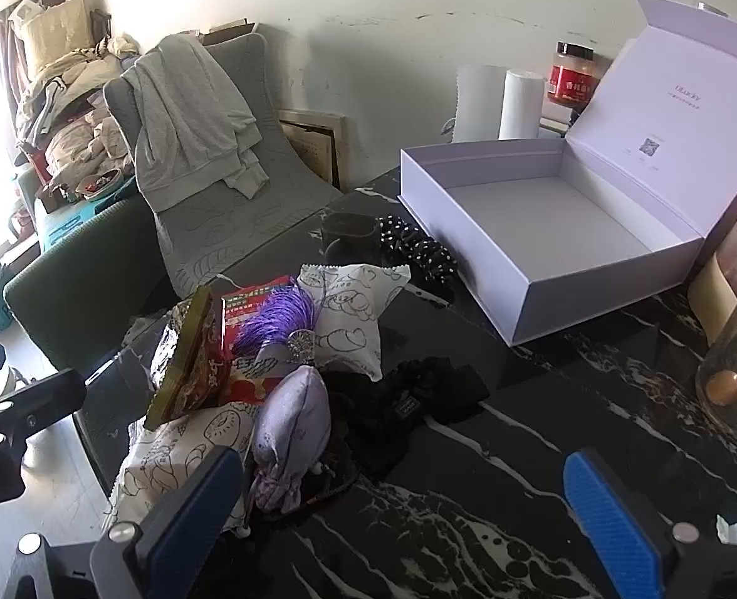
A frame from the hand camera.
Where along the depth axis is the spot at (89, 416), counting from the camera (centimetres)? Reply in plain English. Somewhere near 24 cm.
which of the spot at (568, 148) and the spot at (302, 68) does the camera see from farther away
Reply in plain English. The spot at (302, 68), I'd say.
depth check: the spot at (216, 73) vs the spot at (697, 175), which is farther
Reply in plain English. It would be the spot at (216, 73).
